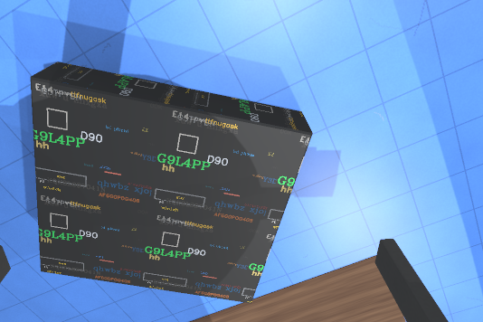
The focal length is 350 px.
nearest to gripper (the box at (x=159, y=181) | the surface at (x=79, y=16)) = The box
